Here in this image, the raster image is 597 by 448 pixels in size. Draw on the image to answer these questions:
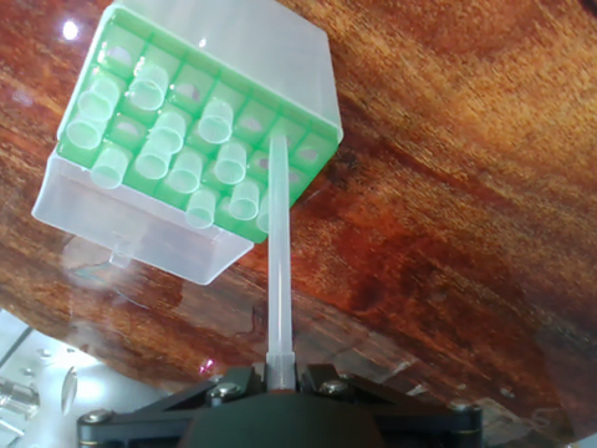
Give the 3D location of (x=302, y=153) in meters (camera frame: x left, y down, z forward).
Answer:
(-0.002, -0.035, 0.283)

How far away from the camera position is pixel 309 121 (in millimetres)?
272

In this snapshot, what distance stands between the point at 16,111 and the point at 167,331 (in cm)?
27.0

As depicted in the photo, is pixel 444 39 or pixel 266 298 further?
pixel 266 298

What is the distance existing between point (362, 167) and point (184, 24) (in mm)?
222

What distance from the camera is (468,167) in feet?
1.480

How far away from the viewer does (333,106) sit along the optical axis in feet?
0.973

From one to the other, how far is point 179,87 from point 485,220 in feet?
1.055

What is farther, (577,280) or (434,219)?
(577,280)

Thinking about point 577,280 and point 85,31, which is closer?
point 85,31

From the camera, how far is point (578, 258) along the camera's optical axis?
1.693 feet

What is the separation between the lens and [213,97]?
0.261 meters

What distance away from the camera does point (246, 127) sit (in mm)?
270

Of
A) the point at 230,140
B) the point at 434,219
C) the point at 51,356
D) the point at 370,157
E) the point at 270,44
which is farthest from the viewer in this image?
the point at 51,356

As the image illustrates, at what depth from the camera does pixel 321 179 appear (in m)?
0.459

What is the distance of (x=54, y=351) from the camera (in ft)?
1.988

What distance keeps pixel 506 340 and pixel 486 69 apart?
0.316 metres

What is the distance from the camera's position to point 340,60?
0.393 metres

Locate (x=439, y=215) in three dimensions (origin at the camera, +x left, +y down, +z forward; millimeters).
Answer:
(-121, -7, 484)

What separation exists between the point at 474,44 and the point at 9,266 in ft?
1.463

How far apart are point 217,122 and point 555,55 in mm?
258

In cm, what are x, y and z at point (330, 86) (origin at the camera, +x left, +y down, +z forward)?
(-1.8, -7.7, 31.5)

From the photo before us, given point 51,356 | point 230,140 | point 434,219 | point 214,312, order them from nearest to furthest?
point 230,140 < point 434,219 < point 214,312 < point 51,356
